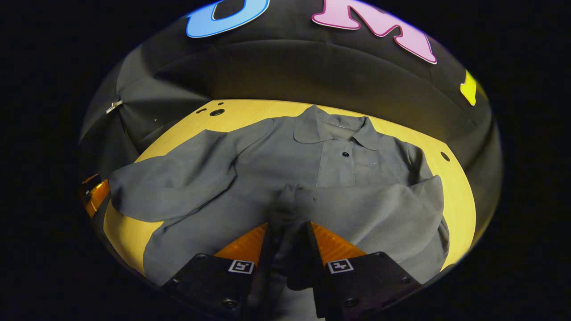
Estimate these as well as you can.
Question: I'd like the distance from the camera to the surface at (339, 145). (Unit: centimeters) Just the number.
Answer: 28.2

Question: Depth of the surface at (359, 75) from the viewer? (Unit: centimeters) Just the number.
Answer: 29.0

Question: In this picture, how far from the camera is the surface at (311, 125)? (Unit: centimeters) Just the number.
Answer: 32.7

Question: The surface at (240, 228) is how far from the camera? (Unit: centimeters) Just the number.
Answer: 15.7

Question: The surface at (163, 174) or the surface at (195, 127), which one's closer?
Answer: surface at (163, 174)

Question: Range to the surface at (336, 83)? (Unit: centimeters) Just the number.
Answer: 34.3

